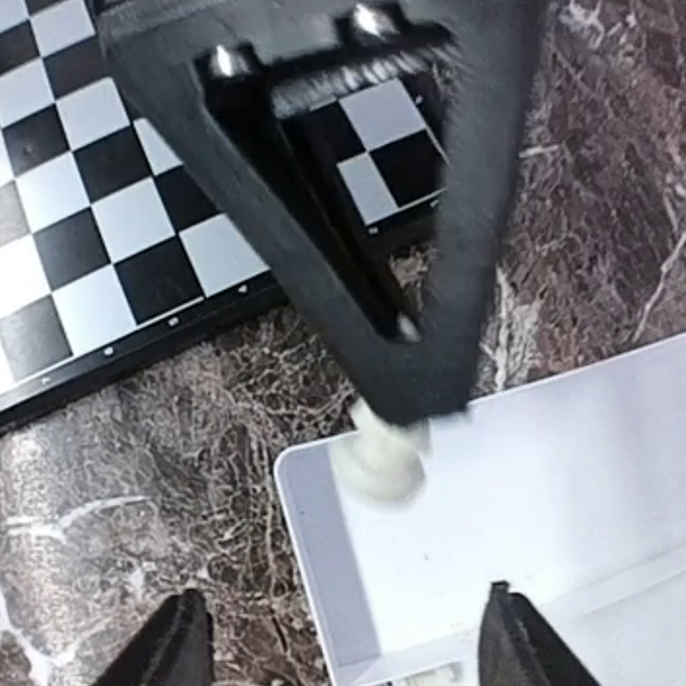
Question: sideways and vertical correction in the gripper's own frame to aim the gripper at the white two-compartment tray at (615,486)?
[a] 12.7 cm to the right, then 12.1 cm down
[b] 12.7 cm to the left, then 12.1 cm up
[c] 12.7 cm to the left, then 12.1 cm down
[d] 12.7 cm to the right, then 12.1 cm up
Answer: [a] 12.7 cm to the right, then 12.1 cm down

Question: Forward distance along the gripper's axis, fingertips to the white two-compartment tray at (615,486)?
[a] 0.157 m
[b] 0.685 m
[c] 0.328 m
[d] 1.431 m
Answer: [a] 0.157 m

